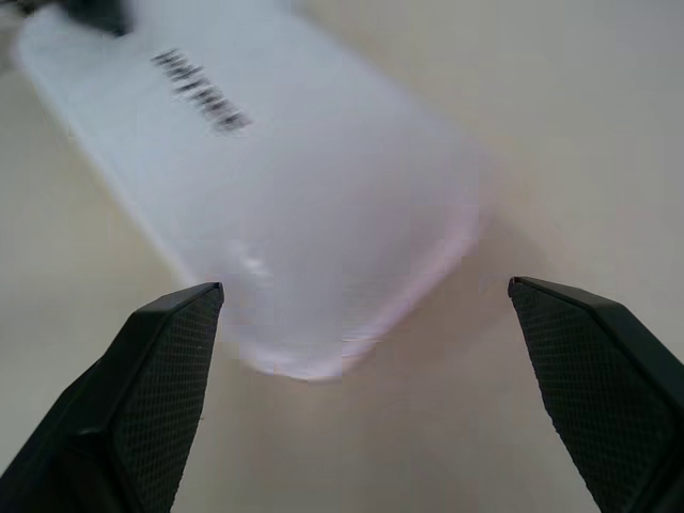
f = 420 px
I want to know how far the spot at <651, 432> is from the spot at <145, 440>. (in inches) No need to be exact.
approx. 3 in
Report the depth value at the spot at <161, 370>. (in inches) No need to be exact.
approx. 3 in
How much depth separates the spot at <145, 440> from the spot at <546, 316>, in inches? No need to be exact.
approx. 1 in
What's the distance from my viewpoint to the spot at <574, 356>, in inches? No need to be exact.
approx. 3 in
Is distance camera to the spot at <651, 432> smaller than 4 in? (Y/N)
Y
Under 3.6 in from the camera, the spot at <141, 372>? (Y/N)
Y
